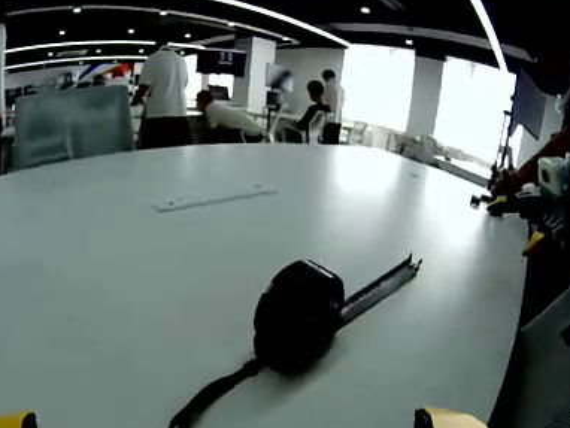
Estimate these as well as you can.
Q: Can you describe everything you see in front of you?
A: A dark tape measure with a strap and its blade partly pulled out lies on a large pale table, with a thin, flat ruler-like strip farther back. Beyond the table, several people are standing or sitting in a bright room with large windows and strip lights on a dark ceiling. Some robotic equipment is visible at the right edge.
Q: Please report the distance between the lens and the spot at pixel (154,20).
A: Roughly 521.7 cm
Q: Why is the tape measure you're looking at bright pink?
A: It isn't pink; it's black.
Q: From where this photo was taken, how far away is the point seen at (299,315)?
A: Roughly 23.8 cm
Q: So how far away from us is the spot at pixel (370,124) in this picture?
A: Roughly 586.0 cm
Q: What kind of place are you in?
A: I'm in an indoor space that looks like an open office or lab.
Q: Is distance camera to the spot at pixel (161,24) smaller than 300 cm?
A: No
